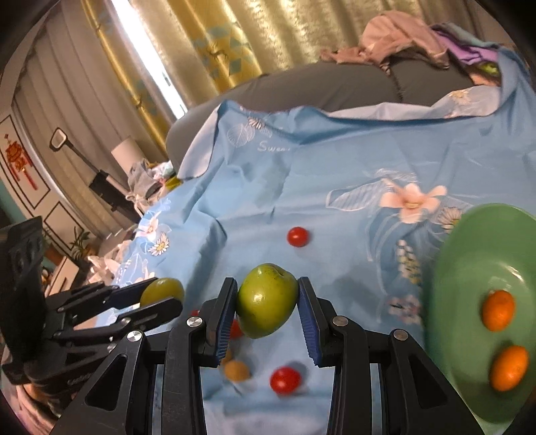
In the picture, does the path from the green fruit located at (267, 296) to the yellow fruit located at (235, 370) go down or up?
down

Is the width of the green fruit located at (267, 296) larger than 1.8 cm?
Yes.

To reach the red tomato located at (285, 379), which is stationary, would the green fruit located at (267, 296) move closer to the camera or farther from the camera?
farther

